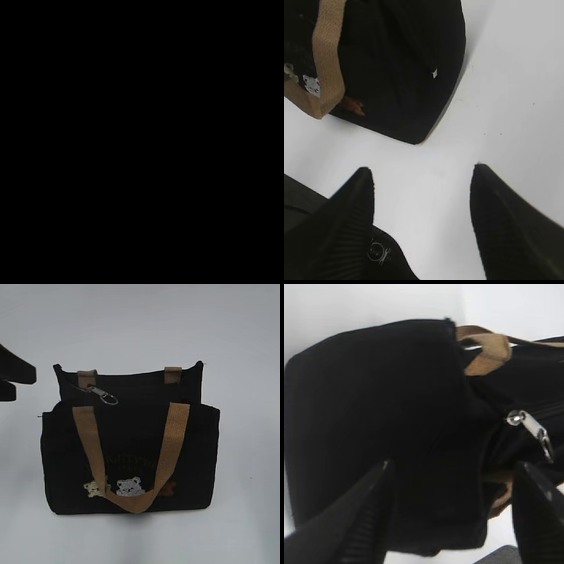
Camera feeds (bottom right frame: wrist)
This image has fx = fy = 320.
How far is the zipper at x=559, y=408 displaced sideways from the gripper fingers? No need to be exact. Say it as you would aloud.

right: eight centimetres

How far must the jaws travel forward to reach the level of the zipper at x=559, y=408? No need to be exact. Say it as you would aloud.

twelve centimetres

